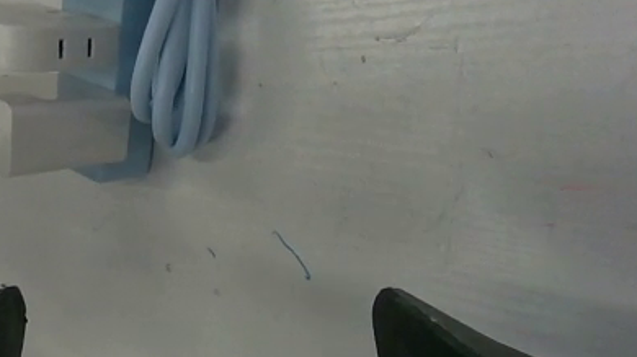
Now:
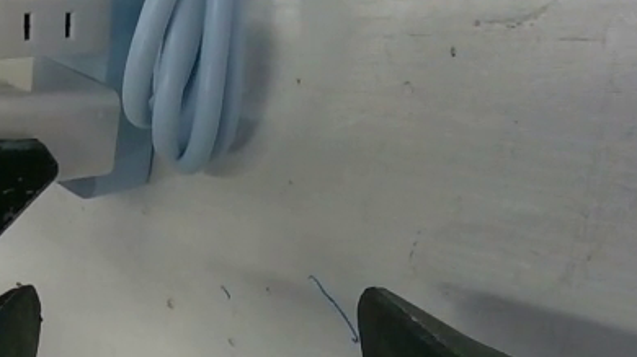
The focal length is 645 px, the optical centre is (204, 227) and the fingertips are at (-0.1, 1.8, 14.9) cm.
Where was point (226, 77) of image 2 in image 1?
[205, 86]
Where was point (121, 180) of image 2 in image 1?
[130, 165]
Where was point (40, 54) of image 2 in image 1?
[64, 71]
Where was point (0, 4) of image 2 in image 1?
[40, 33]
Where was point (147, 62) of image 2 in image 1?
[147, 75]
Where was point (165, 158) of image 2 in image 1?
[162, 146]
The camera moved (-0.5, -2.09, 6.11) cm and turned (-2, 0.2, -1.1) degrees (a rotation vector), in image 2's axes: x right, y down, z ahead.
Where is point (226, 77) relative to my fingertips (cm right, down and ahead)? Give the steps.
In image 1: (205, 86)
Lens distortion: small
Corrected for the turn = (205, 86) rotated by (2, -0.2, 1.1) degrees = (206, 62)
Shift in x = 206 - 226 = -20 px
Pixels from centre = 206 - 204 = 2 px
Depth = (focal length * move right - pixels from centre * move ahead) / shift = (645 * (-0.5) - 2 * 6.11) / (-20) = (-322.5 - 12.22) / (-20) = -334.72 / (-20) = 16.7 cm
Right of the camera = (x - centre x) * depth / focal length = (226 - 204) * 16.7 / 645 = 0.6 cm
Down from the camera = (y - centre y) * depth / focal length = (77 - 227) * 16.7 / 645 = -3.9 cm
From the fingertips = (right, down, depth) - fingertips = (0.6, -3.9, 16.7) - (-0.1, 1.8, 14.9) = (0.7, -5.7, 1.8) cm
If I closed now, would that point be between the fingertips? no
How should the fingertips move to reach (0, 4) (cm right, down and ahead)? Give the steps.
In image 1: (40, 33)
Lens distortion: small
Corrected for the turn = (40, 33) rotated by (2, -0.2, 1.1) degrees = (40, 5)
Shift in x = 40 - 0 = 40 px
Pixels from centre = 40 - 204 = -164 px
Depth = (focal length * move right - pixels from centre * move ahead) / shift = (645 * (-0.5) - (-164) * 6.11) / 40 = (-322.5 - (-1002.04)) / 40 = 679.54 / 40 = 17.0 cm
Right of the camera = (x - centre x) * depth / focal length = (0 - 204) * 17.0 / 645 = -5.4 cm
Down from the camera = (y - centre y) * depth / focal length = (4 - 227) * 17.0 / 645 = -5.9 cm
From the fingertips = (right, down, depth) - fingertips = (-5.4, -5.9, 17.0) - (-0.1, 1.8, 14.9) = (-5.3, -7.7, 2.1) cm
If I closed now, would that point be between the fingertips? no
